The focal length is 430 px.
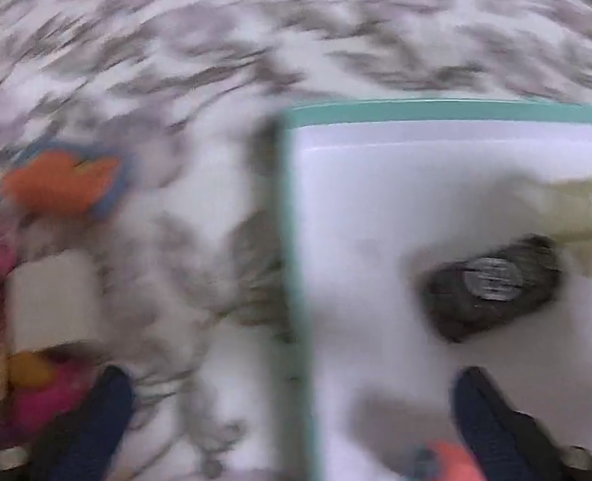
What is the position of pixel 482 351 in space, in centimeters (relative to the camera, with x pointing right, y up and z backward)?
(8.2, -4.8, -17.1)

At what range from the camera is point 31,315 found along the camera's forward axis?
0.15 m

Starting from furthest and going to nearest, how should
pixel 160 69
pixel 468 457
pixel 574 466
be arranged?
pixel 160 69, pixel 468 457, pixel 574 466

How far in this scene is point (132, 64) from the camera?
0.815 feet

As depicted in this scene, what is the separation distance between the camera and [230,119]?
225mm

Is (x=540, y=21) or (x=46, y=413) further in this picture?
(x=540, y=21)

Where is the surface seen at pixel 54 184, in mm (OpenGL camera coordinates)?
(-121, 29, -188)

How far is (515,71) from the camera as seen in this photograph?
0.25 metres

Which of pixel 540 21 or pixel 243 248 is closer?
pixel 243 248

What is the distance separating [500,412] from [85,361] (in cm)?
16.1

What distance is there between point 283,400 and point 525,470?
0.11 m

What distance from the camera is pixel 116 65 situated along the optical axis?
0.815ft

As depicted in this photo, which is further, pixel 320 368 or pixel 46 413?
pixel 320 368

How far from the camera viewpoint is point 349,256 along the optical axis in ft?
0.62

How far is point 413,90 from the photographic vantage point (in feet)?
0.77

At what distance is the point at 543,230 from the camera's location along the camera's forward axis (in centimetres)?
19.5

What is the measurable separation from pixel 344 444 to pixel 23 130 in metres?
0.26

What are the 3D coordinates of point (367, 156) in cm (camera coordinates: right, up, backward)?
(3.6, 4.2, -21.1)

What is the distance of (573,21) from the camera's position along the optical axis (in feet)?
0.93

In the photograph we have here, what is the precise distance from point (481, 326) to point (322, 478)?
0.284 ft

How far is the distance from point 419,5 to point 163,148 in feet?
0.70

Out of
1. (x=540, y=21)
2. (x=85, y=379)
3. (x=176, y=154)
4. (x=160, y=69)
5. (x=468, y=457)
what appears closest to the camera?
(x=468, y=457)

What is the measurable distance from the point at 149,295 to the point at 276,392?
72 mm
